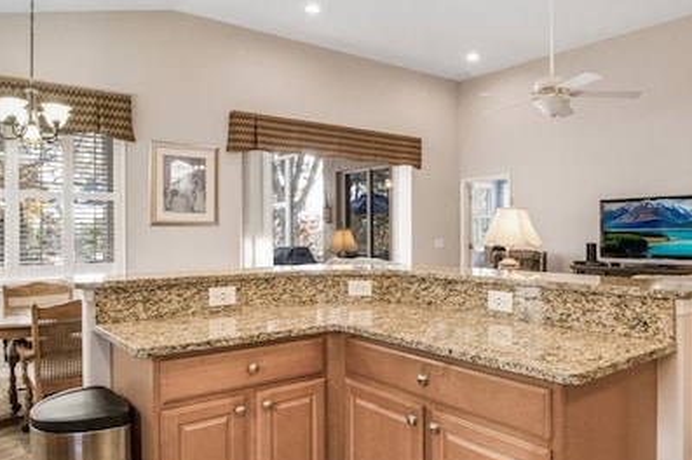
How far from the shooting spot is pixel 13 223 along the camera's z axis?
16.8 feet

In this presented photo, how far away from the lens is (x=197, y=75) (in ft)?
19.2

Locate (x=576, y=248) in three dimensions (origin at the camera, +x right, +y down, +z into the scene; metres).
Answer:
(2.75, 0.22, 6.50)

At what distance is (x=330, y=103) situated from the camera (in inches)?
267

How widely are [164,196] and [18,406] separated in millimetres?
2299

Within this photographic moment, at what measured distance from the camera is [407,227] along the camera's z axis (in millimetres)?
7558

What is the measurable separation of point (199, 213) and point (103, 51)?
1.70 m

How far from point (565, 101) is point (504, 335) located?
3159mm

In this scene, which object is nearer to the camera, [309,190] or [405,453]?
[405,453]

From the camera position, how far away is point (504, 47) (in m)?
6.58

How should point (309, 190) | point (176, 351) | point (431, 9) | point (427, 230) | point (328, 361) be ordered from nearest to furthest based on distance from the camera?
point (176, 351) < point (328, 361) < point (431, 9) < point (427, 230) < point (309, 190)

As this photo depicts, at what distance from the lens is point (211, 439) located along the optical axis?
6.61ft

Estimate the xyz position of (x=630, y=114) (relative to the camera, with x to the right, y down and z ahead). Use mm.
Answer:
(3138, -1273, 5998)

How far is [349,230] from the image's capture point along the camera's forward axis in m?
9.42

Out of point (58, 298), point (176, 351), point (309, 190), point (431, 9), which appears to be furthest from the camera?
point (309, 190)

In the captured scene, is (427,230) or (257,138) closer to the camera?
(257,138)

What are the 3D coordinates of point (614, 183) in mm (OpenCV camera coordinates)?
(3035, -517, 6132)

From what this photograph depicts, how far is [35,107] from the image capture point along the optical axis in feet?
13.2

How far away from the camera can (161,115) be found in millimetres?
5640

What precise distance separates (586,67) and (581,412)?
230 inches

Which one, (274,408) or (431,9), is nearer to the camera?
(274,408)

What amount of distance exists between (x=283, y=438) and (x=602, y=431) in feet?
3.84

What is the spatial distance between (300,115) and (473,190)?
2.84 metres
